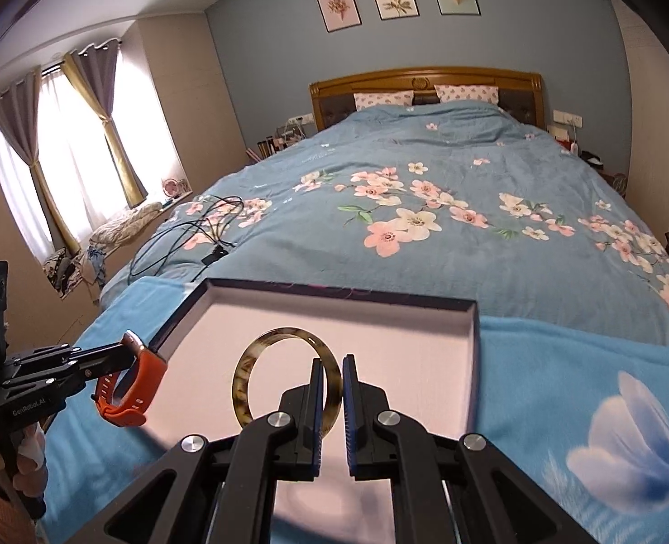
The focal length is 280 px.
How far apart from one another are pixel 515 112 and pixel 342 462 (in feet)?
6.905

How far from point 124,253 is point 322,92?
2003 millimetres

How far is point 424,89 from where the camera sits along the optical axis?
5.240 ft

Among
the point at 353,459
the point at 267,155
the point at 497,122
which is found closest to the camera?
the point at 353,459

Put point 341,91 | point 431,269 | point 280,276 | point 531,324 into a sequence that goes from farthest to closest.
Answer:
1. point 341,91
2. point 280,276
3. point 431,269
4. point 531,324

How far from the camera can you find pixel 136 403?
0.109 metres

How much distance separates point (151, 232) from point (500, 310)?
2329 millimetres

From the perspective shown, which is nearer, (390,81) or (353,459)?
(353,459)

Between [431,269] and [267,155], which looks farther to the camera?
[267,155]

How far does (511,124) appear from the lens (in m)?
1.218

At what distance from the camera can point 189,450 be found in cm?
5.6

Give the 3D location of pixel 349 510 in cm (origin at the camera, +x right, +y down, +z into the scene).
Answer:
(1.0, 14.3, 12.3)

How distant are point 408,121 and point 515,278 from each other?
1460mm

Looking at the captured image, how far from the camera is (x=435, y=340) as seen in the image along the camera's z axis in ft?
0.707

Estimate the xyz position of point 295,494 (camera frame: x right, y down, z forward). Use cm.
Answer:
(-2.5, 14.2, 13.6)

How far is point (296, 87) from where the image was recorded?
6.729 feet

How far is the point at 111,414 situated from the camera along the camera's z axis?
105 millimetres

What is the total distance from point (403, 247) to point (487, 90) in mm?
1712

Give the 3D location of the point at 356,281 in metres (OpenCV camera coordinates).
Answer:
(0.033, 0.015, 0.423)

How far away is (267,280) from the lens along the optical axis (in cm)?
47.3

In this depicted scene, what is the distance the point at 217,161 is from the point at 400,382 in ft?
8.999

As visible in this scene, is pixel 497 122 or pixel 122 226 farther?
pixel 122 226

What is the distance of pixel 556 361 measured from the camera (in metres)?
0.161
